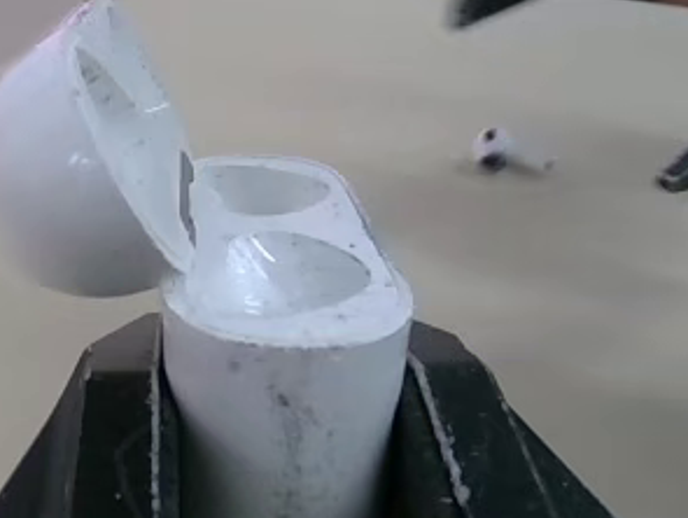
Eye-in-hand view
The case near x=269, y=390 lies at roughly 6.8 cm from the camera.
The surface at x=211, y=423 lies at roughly 7.1 cm from the camera.
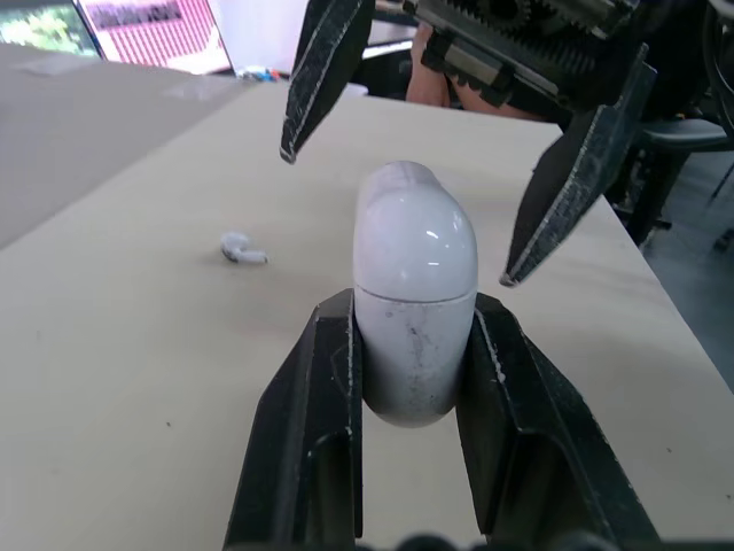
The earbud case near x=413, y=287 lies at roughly 6.7 cm from the camera.
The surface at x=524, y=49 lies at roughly 13.3 cm from the camera.
